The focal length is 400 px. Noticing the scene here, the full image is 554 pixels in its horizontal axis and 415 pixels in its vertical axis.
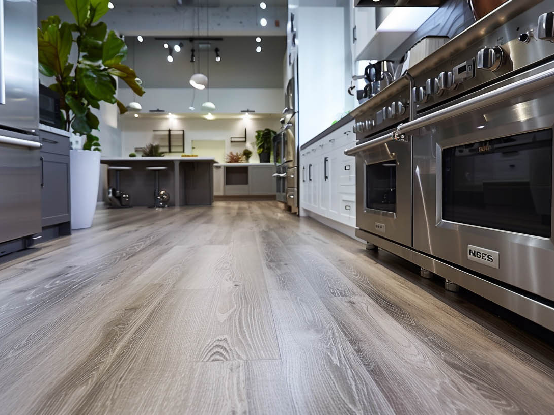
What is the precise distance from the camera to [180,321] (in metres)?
1.05

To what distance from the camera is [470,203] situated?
45.7 inches

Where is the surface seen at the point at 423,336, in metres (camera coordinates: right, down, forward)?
(0.35, 0.31, 0.95)

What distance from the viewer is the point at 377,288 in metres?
1.40

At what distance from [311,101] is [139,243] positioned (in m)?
3.05

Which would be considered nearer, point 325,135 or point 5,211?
point 5,211

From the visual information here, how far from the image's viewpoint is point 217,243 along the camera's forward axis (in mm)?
2460

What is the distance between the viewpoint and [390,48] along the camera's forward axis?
2.97 m

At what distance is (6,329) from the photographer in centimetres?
100

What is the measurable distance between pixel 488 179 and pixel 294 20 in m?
4.64

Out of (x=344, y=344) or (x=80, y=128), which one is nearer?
(x=344, y=344)

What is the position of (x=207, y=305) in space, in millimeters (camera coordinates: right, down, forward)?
(-208, 295, 1186)

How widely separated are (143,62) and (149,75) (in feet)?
1.06

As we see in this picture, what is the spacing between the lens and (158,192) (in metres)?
6.67

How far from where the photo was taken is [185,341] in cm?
92

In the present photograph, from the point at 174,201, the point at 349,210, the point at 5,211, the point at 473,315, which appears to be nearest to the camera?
the point at 473,315

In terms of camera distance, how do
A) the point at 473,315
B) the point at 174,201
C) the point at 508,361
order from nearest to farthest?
the point at 508,361 < the point at 473,315 < the point at 174,201

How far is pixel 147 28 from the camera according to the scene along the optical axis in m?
7.52

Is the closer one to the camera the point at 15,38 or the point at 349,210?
the point at 15,38

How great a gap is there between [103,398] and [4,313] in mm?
668

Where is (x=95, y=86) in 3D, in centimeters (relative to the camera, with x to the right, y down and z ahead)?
(-139, -93, 303)

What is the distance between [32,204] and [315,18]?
12.6ft

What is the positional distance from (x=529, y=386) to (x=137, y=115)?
10122 millimetres
